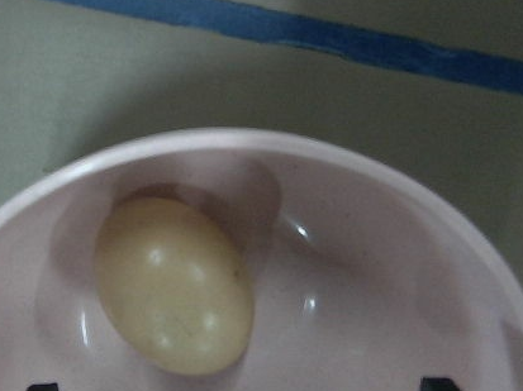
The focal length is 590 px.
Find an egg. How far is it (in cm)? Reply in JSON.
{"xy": [176, 295], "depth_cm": 16.9}
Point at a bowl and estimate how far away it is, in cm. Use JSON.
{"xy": [381, 291], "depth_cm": 17.9}
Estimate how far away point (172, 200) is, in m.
0.177
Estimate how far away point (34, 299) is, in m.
0.181
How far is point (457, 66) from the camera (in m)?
0.179
